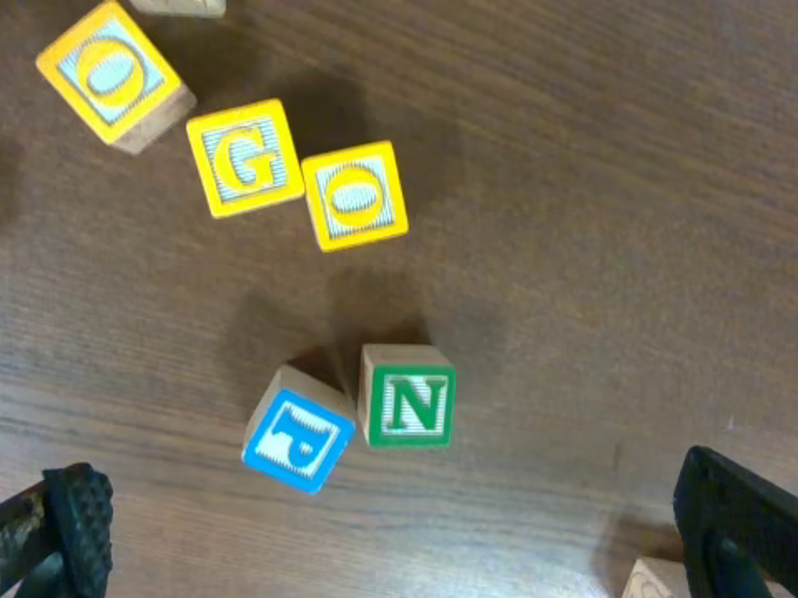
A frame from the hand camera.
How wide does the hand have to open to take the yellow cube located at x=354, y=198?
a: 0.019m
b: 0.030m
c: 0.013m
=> b
